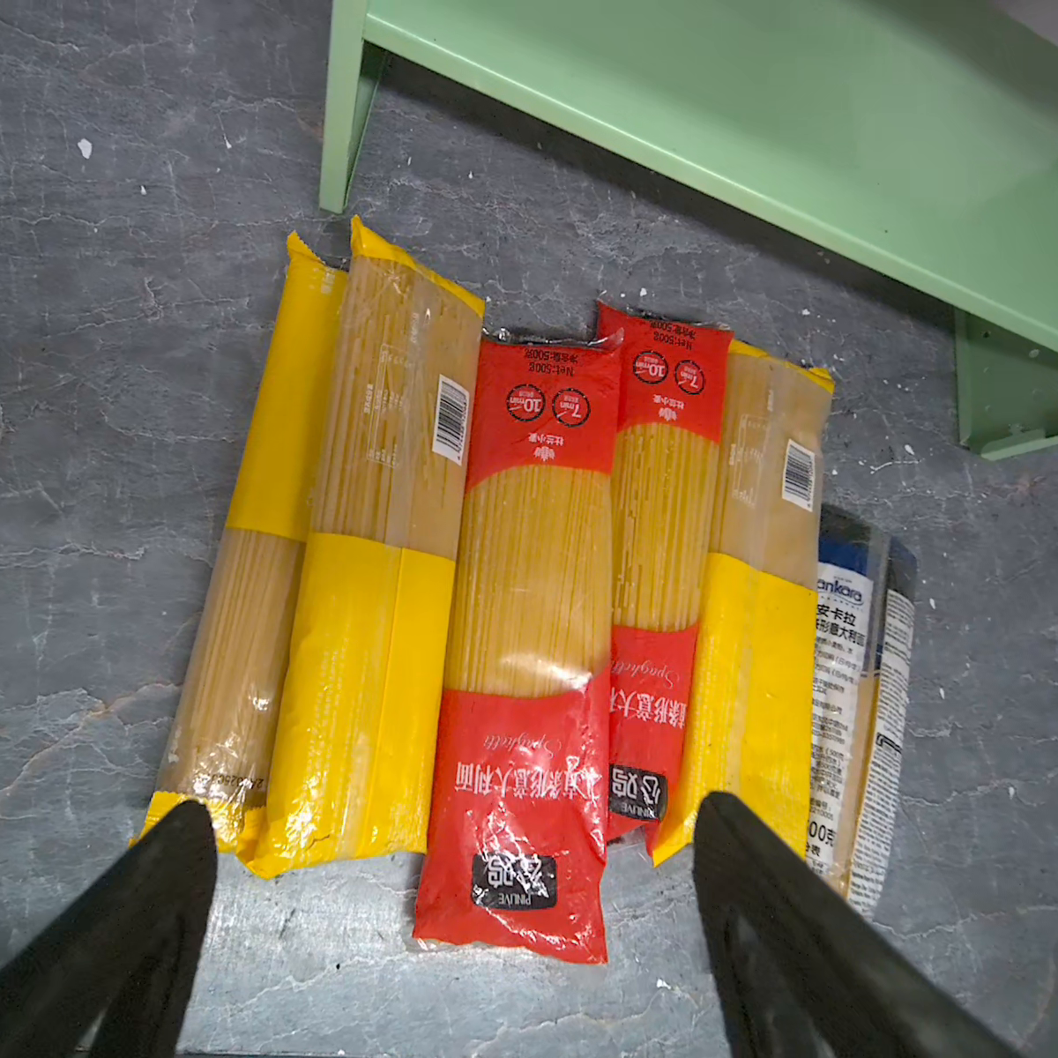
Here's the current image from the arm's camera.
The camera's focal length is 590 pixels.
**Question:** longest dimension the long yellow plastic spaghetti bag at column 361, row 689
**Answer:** 255mm

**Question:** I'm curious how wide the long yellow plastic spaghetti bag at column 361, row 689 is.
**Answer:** 70mm

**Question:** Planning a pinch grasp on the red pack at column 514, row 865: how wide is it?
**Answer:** 78mm

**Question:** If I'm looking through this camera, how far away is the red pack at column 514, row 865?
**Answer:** 263mm

